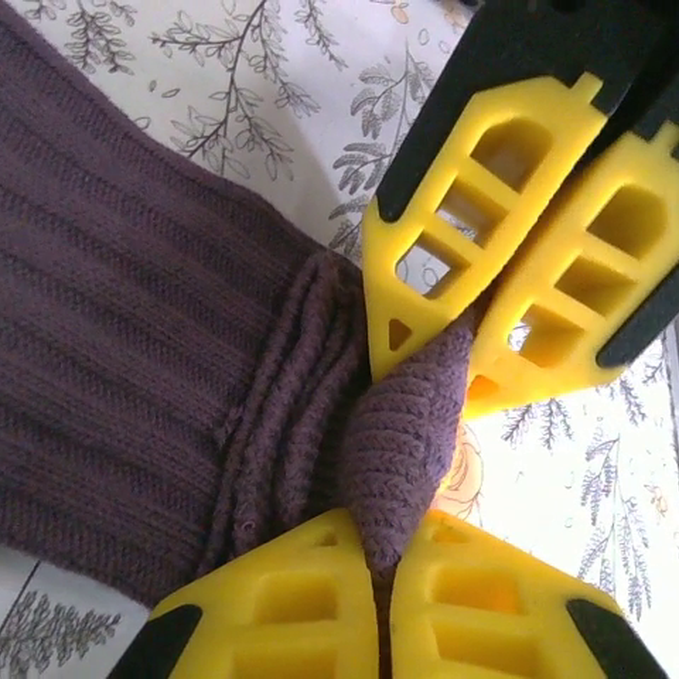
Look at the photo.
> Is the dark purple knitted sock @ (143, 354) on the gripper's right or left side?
left
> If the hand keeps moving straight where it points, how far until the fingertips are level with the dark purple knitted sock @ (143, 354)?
approximately 0.6 inches
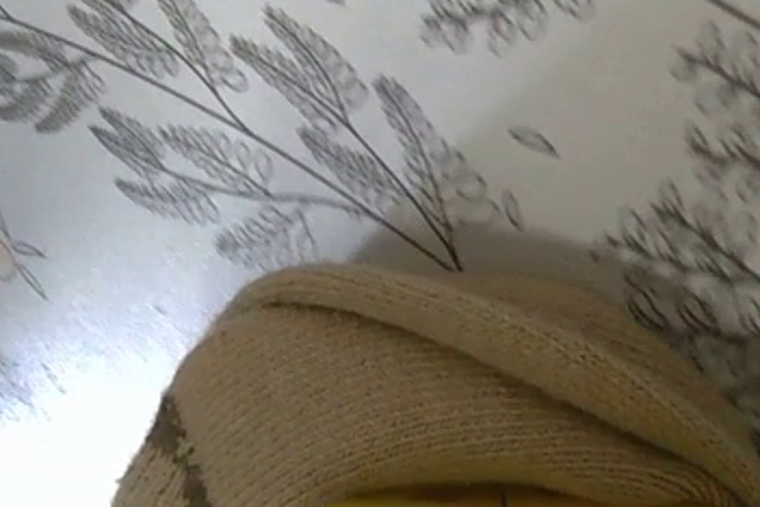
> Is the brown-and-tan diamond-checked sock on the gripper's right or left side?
left
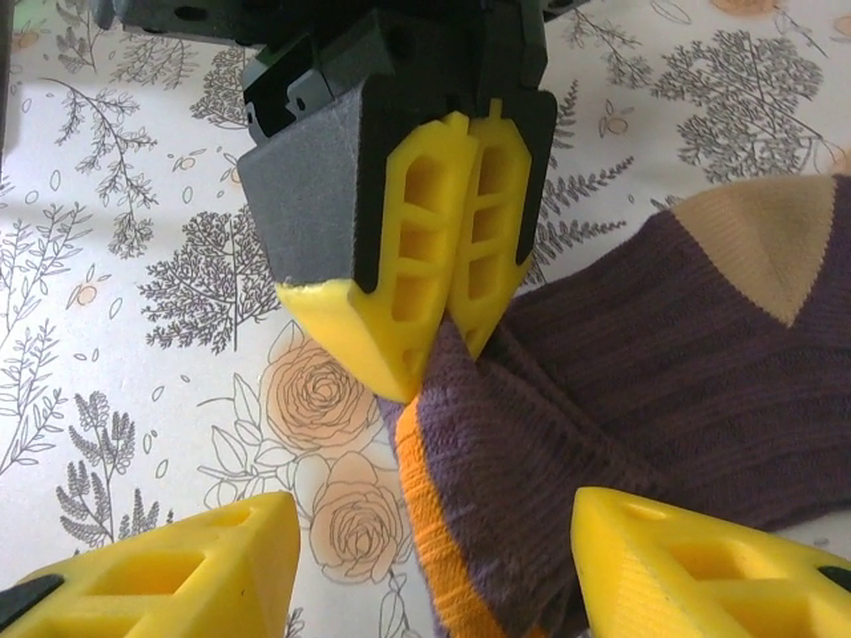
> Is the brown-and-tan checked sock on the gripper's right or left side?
right
